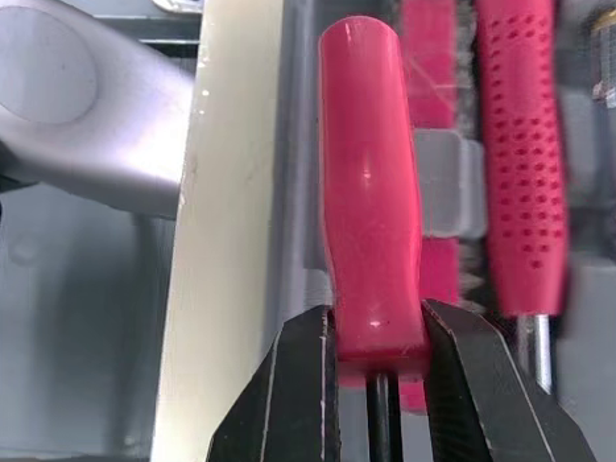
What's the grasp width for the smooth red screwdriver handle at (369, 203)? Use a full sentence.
A gripper closing on the smooth red screwdriver handle at (369, 203) needs an opening of about 1.9 centimetres.

